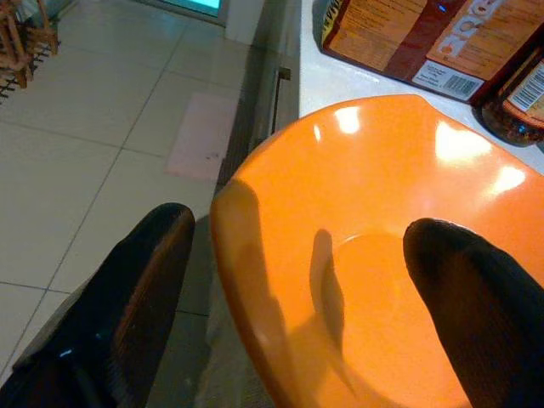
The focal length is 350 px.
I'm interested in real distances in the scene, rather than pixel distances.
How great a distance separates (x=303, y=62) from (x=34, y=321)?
0.828 m

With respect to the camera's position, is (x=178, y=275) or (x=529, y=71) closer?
(x=178, y=275)

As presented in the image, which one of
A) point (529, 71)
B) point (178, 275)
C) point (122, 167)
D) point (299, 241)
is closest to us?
point (178, 275)

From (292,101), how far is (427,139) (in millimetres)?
153

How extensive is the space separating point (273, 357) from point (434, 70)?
31.4cm

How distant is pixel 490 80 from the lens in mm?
321

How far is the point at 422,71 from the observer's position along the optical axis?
323 millimetres

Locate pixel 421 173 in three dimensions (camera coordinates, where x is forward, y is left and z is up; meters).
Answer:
(0.199, -0.084, 0.017)

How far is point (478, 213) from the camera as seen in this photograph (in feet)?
0.653

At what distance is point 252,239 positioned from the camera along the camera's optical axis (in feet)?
0.413

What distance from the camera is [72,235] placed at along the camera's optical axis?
91.1 centimetres

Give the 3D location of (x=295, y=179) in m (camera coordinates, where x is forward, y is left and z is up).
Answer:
(0.159, -0.009, 0.011)

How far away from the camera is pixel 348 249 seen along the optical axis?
18.0cm

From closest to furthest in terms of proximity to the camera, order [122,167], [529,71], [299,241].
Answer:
1. [299,241]
2. [529,71]
3. [122,167]

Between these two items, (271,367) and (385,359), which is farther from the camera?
(385,359)

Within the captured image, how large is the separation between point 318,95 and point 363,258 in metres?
0.173

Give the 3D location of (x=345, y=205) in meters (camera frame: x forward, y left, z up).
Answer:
(0.182, -0.037, -0.001)

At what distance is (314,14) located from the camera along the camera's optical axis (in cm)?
40.4

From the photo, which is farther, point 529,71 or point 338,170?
point 529,71

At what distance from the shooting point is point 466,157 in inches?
7.86

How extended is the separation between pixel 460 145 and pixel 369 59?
163mm

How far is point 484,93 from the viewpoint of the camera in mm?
333

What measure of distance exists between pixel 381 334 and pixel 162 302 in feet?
0.382
